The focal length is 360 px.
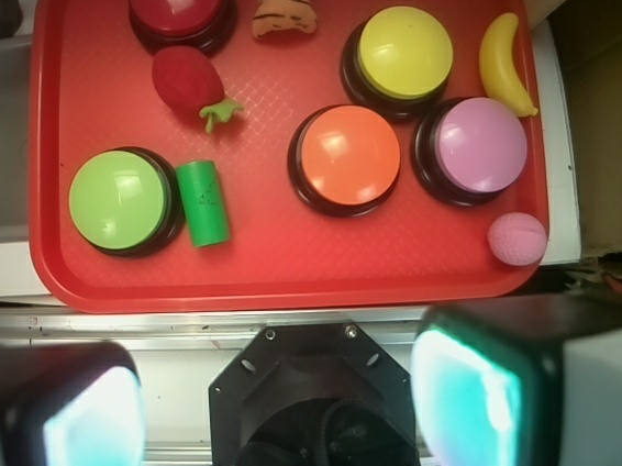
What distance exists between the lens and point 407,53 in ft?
0.867

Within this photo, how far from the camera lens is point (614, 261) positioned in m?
0.308

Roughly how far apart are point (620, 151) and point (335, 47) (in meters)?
0.249

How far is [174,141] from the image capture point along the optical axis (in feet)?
0.921

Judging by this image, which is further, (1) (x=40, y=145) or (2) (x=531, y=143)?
(2) (x=531, y=143)

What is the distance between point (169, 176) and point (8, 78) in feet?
0.607

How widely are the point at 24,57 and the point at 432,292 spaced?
1.307 ft

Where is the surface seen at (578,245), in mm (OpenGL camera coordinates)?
(232, -11, -315)

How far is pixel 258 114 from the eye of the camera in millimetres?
287

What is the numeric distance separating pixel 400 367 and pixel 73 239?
0.902ft

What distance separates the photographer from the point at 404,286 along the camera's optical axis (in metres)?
0.287

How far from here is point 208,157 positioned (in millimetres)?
283

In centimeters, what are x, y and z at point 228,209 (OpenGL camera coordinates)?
(-6.5, 1.9, -28.3)

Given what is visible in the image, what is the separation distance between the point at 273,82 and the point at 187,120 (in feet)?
0.247

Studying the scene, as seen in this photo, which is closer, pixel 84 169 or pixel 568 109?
pixel 84 169

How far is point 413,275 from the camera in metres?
0.296

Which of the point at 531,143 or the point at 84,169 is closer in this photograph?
the point at 84,169

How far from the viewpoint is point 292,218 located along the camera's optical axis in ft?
0.944

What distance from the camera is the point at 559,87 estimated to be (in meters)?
0.321

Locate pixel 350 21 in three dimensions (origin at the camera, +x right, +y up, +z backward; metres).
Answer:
(0.033, 0.175, -0.297)
